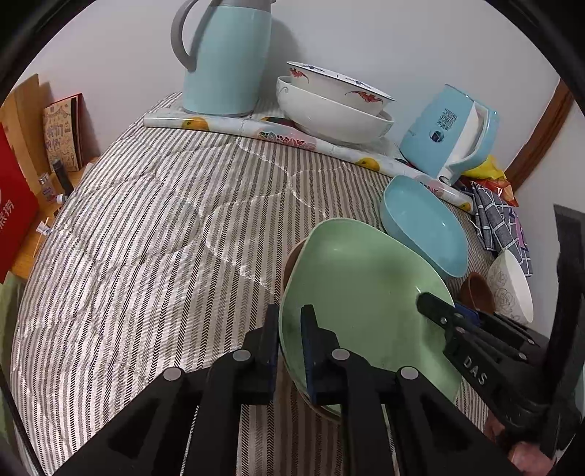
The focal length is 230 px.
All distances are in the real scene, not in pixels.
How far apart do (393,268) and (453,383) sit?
11.0cm

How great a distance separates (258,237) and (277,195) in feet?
0.186

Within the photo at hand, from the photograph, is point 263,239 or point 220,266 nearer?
point 220,266

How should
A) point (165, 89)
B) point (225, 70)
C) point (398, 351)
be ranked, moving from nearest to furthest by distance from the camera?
point (398, 351) < point (225, 70) < point (165, 89)

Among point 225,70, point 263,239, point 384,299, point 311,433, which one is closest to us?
point 311,433

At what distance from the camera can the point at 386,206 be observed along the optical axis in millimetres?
214

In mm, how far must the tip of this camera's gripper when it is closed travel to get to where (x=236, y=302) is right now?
44

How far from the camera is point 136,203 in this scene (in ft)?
0.566

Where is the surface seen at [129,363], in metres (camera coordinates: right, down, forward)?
(-0.106, 0.072, 0.108)

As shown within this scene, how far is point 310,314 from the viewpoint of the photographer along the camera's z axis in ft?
0.341

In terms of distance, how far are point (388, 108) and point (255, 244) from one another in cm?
44.2

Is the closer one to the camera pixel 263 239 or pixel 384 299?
pixel 384 299

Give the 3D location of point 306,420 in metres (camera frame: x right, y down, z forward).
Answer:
(0.012, 0.109, 0.119)

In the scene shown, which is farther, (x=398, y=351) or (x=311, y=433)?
(x=398, y=351)

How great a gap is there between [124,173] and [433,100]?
0.514 metres

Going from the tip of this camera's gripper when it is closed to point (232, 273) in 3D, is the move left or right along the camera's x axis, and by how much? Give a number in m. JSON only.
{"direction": "left", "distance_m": 0.042}

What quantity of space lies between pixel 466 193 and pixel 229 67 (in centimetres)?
49.2

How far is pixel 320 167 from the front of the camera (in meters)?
0.270

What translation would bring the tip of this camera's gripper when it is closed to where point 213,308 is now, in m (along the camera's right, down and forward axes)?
(-0.052, 0.003, 0.016)

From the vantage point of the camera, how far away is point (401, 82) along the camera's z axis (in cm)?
32.5

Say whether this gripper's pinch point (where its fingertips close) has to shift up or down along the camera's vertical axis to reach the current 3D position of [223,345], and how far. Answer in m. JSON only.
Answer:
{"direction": "down", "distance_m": 0.025}

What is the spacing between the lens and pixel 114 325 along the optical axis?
117mm

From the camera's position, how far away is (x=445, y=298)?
0.505 feet

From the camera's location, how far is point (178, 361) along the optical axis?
0.120 metres

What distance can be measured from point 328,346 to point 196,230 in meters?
0.144

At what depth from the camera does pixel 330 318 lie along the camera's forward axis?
0.476 ft

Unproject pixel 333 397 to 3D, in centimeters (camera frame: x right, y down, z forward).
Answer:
(1.5, 4.8, 6.4)
